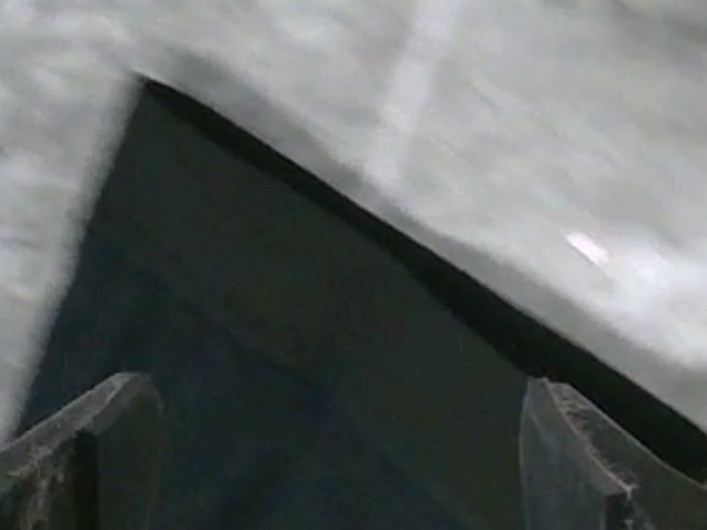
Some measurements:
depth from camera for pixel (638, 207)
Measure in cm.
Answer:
21.5 centimetres
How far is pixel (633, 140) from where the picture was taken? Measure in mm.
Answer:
212 millimetres
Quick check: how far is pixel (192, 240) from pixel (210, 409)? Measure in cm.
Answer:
4.3 centimetres
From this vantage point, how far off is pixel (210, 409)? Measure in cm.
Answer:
26.6 centimetres
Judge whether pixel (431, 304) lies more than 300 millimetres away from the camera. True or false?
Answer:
False
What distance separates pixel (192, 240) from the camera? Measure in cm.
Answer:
25.4 centimetres
